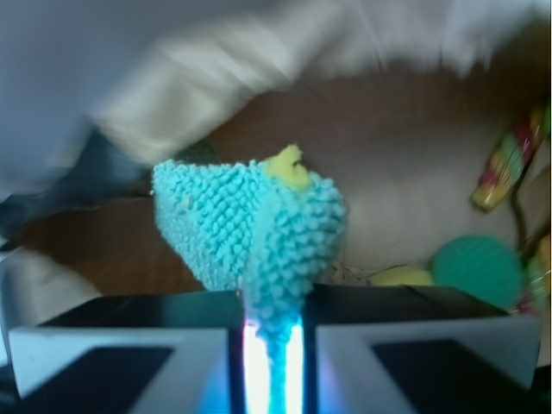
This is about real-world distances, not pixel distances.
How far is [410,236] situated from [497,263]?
47mm

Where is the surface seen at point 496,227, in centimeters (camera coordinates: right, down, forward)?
(12.4, 0.9, 14.3)

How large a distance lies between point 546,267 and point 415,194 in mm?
69

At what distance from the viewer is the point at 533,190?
131 millimetres

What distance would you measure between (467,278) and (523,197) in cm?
5.9

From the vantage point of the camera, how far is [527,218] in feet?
0.437

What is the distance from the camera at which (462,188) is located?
5.81 inches

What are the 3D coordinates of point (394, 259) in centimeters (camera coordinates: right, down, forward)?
(7.3, 2.7, 15.7)

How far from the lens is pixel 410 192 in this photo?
0.155 m

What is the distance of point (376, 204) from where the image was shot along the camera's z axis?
161 millimetres

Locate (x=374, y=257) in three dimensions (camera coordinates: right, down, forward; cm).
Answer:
(6.3, 2.6, 16.0)

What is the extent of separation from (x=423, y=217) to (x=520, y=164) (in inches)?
2.08

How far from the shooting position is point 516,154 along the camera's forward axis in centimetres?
12.9

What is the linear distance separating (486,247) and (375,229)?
5.5 cm

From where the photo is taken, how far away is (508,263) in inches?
4.41

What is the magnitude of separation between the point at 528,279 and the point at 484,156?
0.216ft

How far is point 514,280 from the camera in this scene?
0.365 ft

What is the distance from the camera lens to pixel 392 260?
0.515 feet
